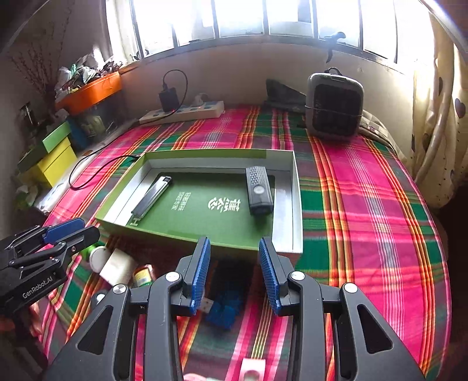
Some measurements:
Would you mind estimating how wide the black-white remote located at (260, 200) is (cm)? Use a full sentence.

The width of the black-white remote located at (260, 200) is 2.6 centimeters.

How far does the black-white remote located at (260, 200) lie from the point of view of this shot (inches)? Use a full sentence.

Seen from the camera, the black-white remote located at (260, 200) lies at a depth of 7.6 inches.

